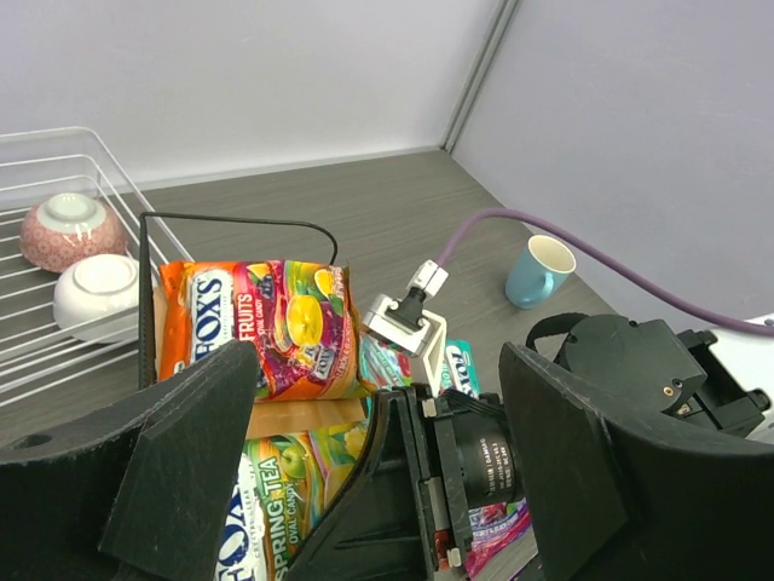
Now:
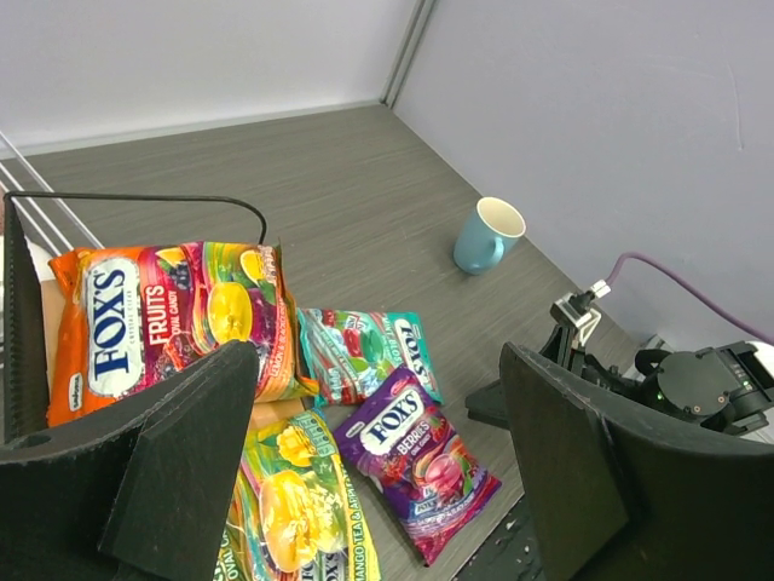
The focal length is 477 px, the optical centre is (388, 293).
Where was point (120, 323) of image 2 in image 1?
[216, 322]
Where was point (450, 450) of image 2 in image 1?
hidden
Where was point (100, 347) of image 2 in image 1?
[201, 340]
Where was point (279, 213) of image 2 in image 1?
[344, 245]
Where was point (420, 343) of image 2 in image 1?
[469, 369]
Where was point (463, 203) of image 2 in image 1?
[516, 242]
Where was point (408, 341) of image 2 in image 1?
[458, 366]
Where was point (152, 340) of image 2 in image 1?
[241, 337]
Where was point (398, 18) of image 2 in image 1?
[458, 73]
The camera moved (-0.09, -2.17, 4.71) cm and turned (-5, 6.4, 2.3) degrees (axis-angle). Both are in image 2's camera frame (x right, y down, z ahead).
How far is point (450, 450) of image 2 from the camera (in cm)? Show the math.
Match in image 1: hidden, so can't triangulate
Depth by eye: about 51.1 cm
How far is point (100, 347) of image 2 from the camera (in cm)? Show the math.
Match in image 1: (201, 340)
Lens distortion: small
Corrected for the turn = (201, 340) rotated by (5, -6.4, -2.3) degrees = (139, 308)
Disparity in x = 139 - 100 = 39 px
Pixels from centre = 139 - 388 = -249 px
Depth = (focal length * move right - pixels from centre * move ahead) / disparity = (477 * (-0.09) - (-249) * 4.71) / 39 = (-42.93 - (-1172.79)) / 39 = 1129.86 / 39 = 29.0 cm
